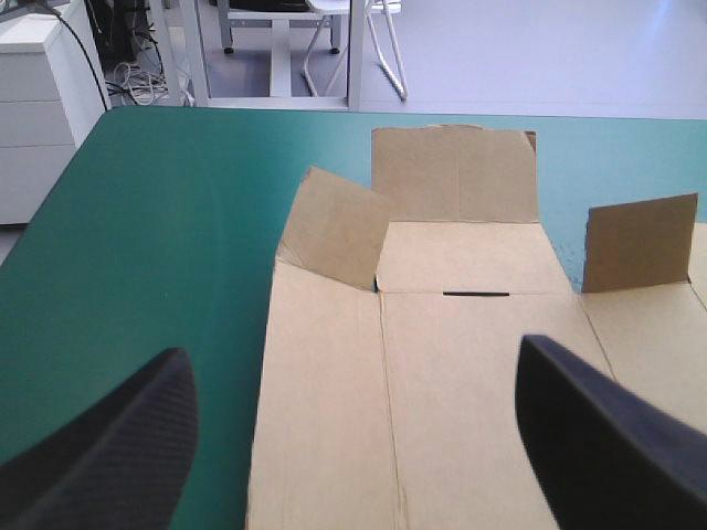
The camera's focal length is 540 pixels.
Quick check: how far is the spot at (442, 420) from the box @ (465, 366)? No need to be exact. Reply in plain English.
I get 2 inches.
Estimate how far from the lens the box @ (465, 366) is. No need to be exact. Reply in plain English.
That's 17 inches.
Which is nearer in depth, the spot at (292, 481) or the spot at (189, 40)? Reply in plain English.
The nearer one is the spot at (292, 481).
I'd like to know the distance between the spot at (313, 71) and the spot at (189, 40). No need to be exact. Reply in plain English.
About 32 inches apart.
